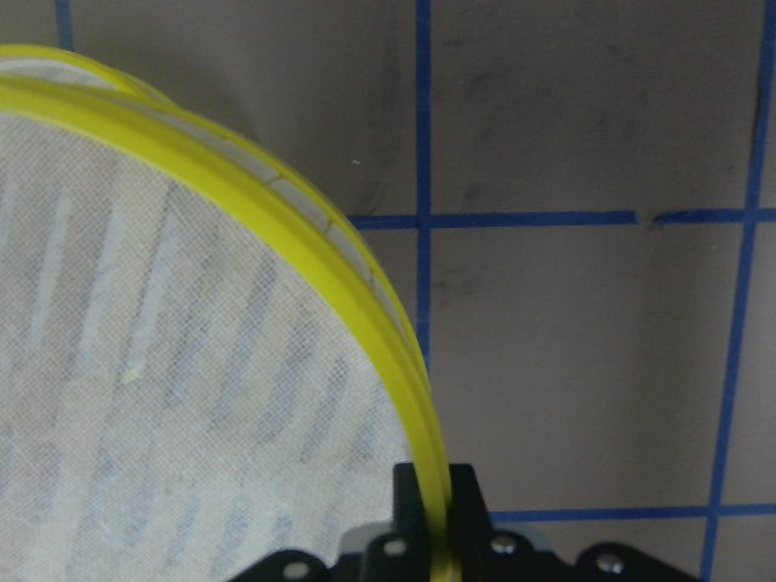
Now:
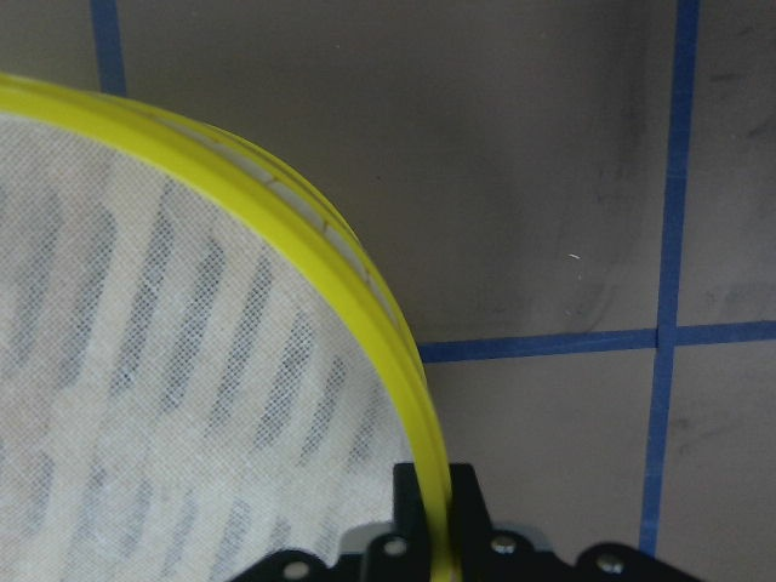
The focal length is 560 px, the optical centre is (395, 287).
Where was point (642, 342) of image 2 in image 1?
[406, 224]
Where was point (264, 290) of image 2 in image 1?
moved
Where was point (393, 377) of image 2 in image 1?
moved
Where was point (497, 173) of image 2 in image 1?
[301, 104]
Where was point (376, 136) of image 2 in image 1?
[222, 78]
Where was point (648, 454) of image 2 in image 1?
[417, 305]
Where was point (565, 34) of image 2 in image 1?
[341, 14]
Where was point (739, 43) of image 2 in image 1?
[460, 20]
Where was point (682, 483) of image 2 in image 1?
[444, 329]
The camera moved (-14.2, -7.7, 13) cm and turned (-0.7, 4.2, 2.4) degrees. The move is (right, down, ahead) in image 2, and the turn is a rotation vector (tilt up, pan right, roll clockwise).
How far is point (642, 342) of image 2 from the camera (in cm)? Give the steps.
Match in image 1: (406, 224)
Lens distortion: small
With the camera's turn undone = (406, 224) rotated by (0.7, -4.2, -2.4) degrees = (362, 217)
Parallax in x = 362 − 642 = -280 px
Pixels from centre = 362 − 395 = -33 px
Depth = (focal length × move right − pixels from centre × move ahead) ÷ parallax = (560 × (-14.2) − (-33) × 13) ÷ (-280) = (-7952 − (-429)) ÷ (-280) = -7523 ÷ (-280) = 26.9 cm
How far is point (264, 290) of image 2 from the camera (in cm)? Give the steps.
Match in image 1: it moved, so can't triangulate
Depth ≈ 17.1 cm
